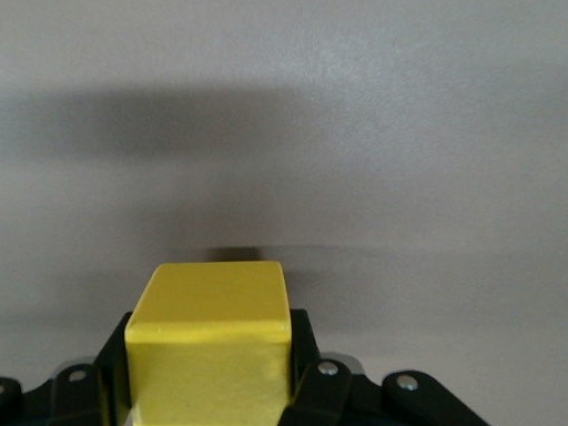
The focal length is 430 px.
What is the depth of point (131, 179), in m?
0.184
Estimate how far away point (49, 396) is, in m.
0.112
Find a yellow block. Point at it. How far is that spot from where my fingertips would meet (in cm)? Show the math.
Where the fingertips would meet: pixel (215, 331), depth ≈ 16.4 cm
Yellow block: pixel (208, 345), depth ≈ 12.2 cm
Forward = object depth − fingertip depth = 12.2 − 16.4 = -4.2 cm
Right of the fingertips ≈ 0.1 cm
Down from the fingertips ≈ -1.1 cm
Total distance = √(forward² + right² + down²) = √((-4.2)² + 0.1² + (-1.1)²) = 4.3 cm
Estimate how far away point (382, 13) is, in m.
0.170
